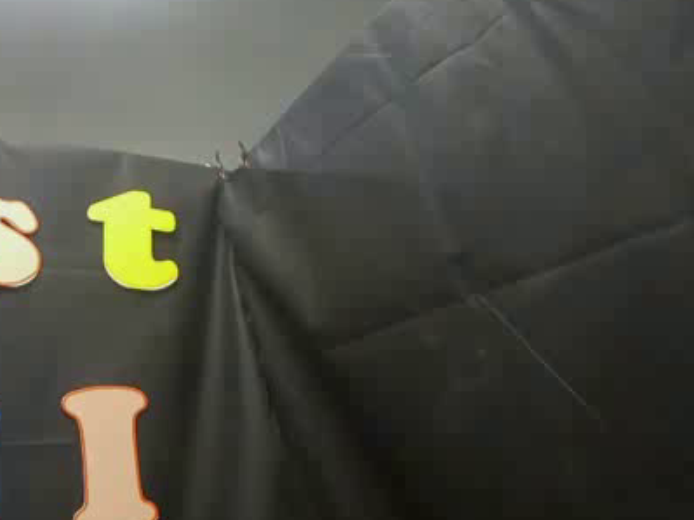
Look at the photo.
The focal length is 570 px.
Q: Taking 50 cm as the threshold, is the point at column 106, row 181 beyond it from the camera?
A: yes
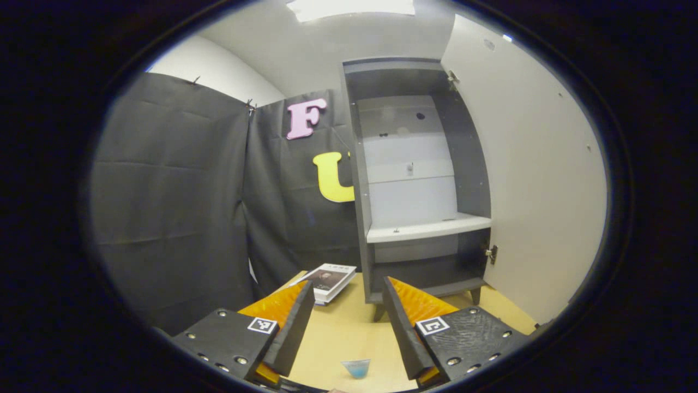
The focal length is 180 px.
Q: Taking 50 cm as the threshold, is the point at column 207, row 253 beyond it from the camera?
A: yes
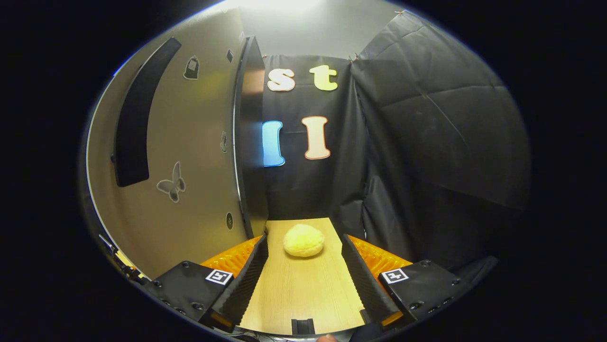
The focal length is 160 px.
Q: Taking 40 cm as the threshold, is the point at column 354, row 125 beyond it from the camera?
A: yes
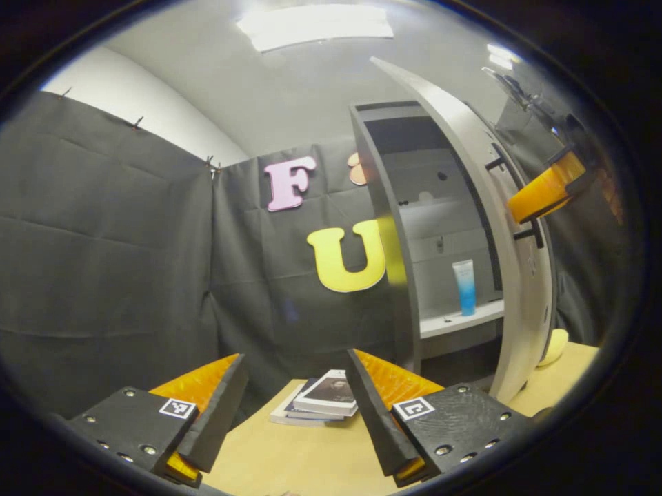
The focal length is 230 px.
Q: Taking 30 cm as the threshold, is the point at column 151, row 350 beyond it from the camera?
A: yes
